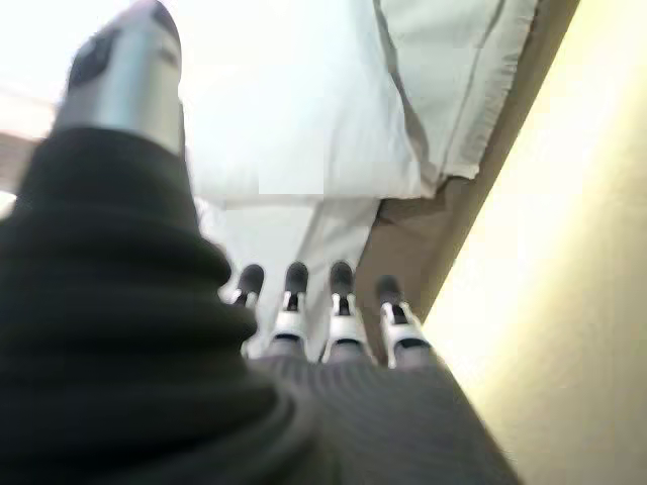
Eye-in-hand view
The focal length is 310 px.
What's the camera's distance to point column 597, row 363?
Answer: Around 0.524 metres.
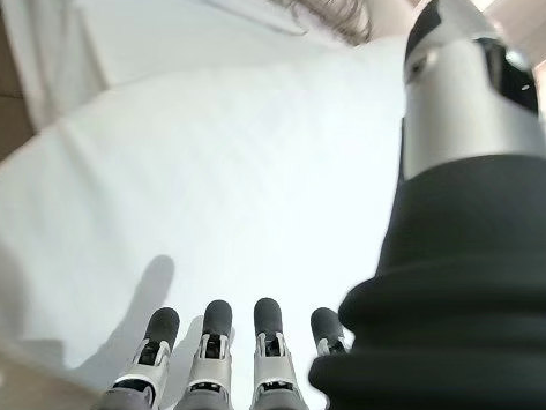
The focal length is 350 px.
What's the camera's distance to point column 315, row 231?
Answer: Around 0.301 metres.
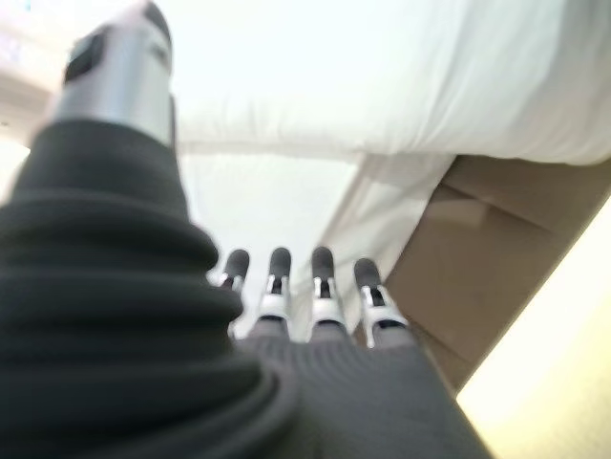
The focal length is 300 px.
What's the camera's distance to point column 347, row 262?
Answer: Around 0.456 metres.
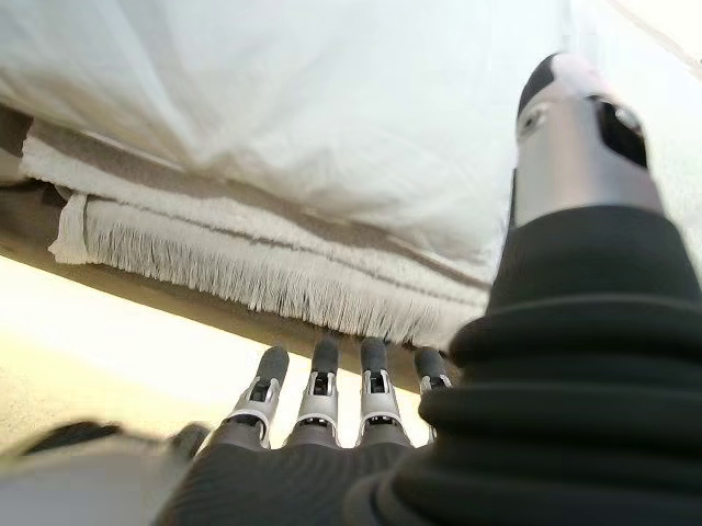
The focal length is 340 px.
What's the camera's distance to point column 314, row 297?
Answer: Around 0.245 metres.
